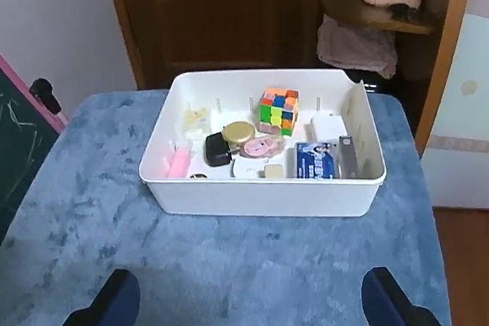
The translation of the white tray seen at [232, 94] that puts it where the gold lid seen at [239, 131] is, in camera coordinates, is 0 inches right, 3 inches down and 1 inch back.
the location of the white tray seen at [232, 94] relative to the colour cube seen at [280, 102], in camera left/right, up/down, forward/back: 3 inches left, 1 inch up and 2 inches forward
